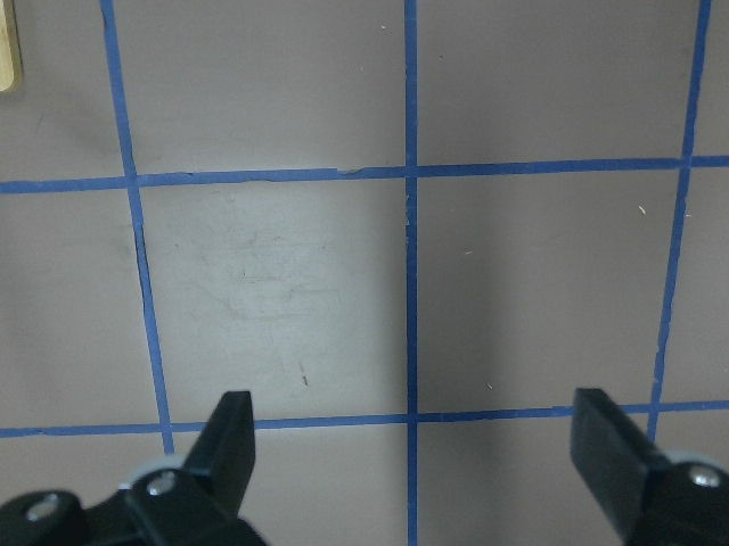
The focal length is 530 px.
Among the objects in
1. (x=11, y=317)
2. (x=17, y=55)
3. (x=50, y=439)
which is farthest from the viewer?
(x=50, y=439)

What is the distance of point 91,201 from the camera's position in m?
0.458

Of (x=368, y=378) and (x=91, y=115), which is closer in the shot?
(x=91, y=115)

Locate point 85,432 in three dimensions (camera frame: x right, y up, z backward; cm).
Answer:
(-27.9, -15.7, -51.5)

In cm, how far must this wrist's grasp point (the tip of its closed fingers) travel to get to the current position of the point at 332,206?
32.3

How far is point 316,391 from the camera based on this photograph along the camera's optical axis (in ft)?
1.674

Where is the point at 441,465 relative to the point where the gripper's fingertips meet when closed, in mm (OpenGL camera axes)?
(56, -157, -376)

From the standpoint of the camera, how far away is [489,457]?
53.4 centimetres

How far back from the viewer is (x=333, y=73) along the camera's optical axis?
1.430 ft

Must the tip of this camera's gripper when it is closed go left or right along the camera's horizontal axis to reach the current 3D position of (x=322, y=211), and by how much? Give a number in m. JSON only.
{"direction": "left", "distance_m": 0.056}

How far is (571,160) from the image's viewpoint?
45.9cm

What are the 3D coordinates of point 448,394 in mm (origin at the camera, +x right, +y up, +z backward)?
(72, -119, -515)

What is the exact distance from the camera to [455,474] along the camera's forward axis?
0.538m

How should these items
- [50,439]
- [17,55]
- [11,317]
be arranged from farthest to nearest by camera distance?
[50,439] → [11,317] → [17,55]

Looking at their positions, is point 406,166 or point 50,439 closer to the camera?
point 406,166

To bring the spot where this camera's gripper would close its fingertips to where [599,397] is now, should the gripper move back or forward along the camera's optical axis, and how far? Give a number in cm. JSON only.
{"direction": "back", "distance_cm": 2.5}

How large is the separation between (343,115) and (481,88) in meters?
0.117

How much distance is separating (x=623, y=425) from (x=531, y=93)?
0.380m

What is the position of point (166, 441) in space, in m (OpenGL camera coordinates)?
(-0.202, -0.167, -0.520)

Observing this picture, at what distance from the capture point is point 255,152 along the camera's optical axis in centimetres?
45.1

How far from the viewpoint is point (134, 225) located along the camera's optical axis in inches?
18.28

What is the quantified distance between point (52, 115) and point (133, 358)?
22.3 cm

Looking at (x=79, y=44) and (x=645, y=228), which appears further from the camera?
(x=645, y=228)

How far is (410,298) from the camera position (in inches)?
19.22

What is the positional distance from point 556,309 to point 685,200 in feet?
0.482

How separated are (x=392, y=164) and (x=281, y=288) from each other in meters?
0.148

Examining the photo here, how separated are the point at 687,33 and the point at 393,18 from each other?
0.242m
